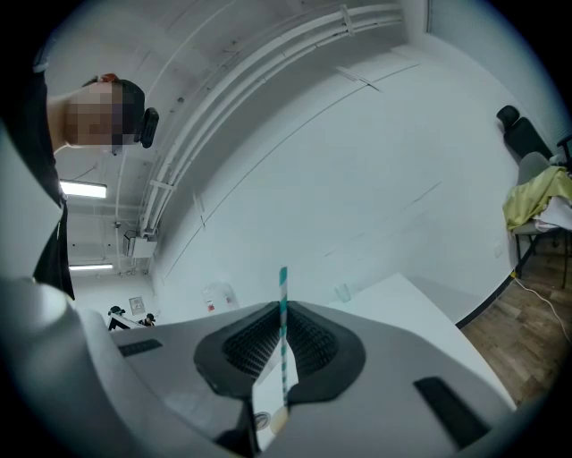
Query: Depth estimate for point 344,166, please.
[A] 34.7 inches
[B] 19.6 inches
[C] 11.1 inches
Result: [A]
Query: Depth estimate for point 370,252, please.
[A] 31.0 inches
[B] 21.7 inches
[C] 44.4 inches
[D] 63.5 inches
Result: [A]
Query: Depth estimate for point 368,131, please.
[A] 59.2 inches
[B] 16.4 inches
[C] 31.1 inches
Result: [C]
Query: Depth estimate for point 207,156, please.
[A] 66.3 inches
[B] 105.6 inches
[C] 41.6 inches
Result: [A]
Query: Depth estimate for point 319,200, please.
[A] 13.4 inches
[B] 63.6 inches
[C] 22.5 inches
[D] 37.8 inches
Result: [D]
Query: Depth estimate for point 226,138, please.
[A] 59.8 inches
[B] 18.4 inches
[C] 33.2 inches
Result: [A]
